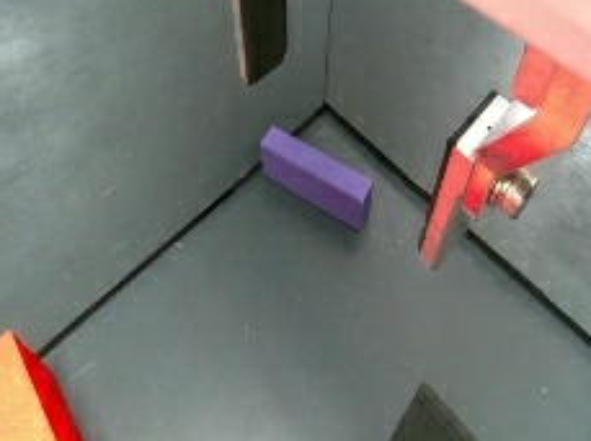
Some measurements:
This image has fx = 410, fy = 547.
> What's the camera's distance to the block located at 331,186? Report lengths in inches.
13.1 in
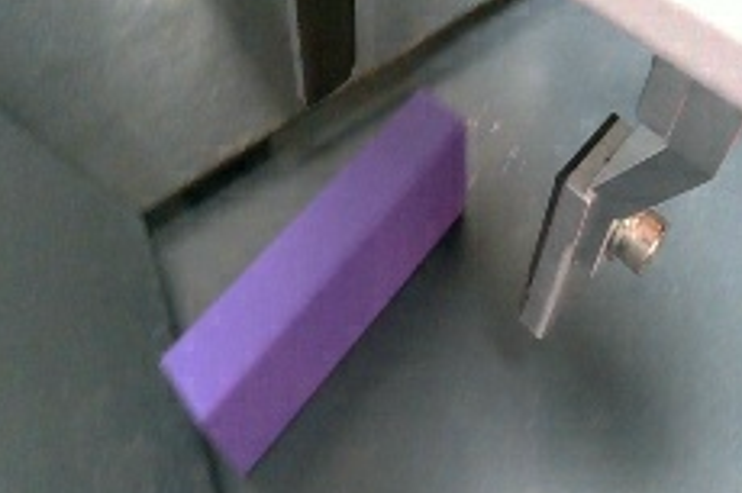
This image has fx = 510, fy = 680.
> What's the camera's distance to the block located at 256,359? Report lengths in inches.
5.0 in
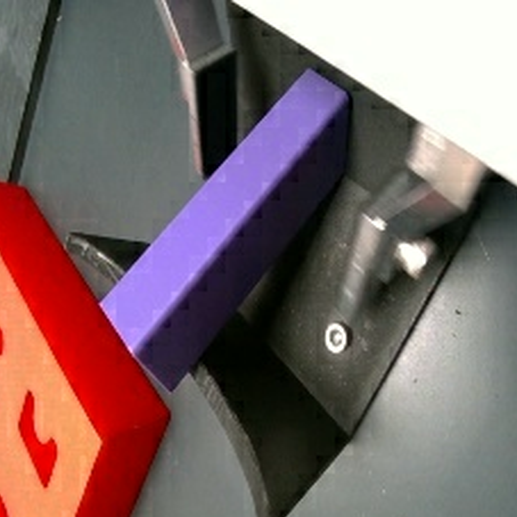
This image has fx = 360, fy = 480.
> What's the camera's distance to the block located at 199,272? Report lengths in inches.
4.4 in
